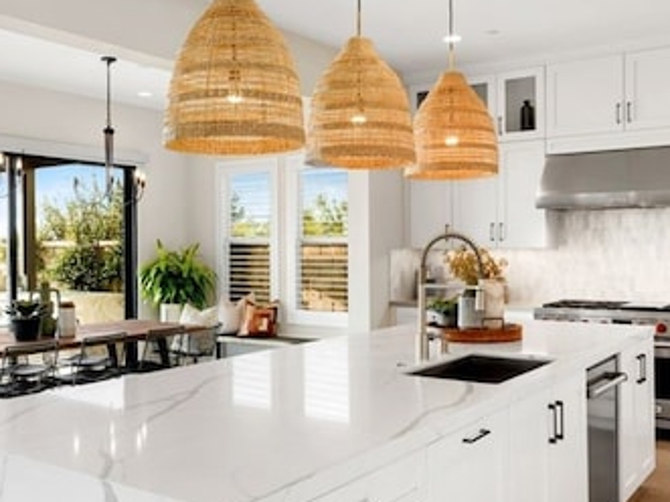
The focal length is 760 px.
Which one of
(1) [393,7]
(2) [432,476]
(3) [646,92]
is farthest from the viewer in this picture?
(3) [646,92]

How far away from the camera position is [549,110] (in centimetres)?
595

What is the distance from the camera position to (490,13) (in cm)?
492

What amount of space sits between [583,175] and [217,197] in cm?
408

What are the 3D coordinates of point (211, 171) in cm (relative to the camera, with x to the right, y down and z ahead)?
(-139, -89, 841)

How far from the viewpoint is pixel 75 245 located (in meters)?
7.48

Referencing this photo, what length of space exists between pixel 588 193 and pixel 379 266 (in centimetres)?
167

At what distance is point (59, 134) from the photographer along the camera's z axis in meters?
7.00

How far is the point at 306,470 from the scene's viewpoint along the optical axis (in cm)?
152

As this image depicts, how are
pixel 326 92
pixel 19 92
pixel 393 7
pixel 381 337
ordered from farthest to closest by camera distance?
pixel 19 92
pixel 393 7
pixel 381 337
pixel 326 92

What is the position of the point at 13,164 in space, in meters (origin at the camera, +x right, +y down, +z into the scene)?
(-2.97, -0.79, 6.83)

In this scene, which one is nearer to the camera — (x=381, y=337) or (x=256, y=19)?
(x=256, y=19)

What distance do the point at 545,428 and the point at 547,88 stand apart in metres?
3.82

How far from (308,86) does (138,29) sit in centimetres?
158

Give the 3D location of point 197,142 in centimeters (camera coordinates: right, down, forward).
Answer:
(-49, -39, 269)

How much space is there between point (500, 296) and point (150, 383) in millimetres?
1911

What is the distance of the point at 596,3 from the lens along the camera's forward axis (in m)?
4.77

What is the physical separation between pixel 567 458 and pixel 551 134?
3516mm

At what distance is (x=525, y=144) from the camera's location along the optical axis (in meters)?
6.05

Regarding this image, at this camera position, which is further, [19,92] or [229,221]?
[229,221]

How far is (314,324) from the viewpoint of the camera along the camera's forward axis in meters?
7.45

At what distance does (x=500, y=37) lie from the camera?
5466mm
